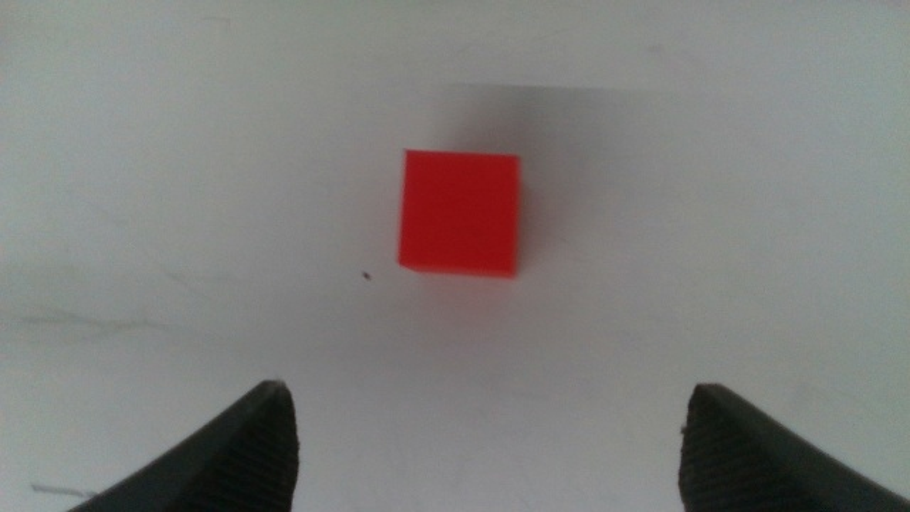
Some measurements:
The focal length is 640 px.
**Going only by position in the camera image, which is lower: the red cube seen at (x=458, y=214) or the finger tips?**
the finger tips

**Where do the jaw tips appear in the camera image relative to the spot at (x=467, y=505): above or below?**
above

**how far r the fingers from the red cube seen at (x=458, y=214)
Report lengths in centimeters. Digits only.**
16.7

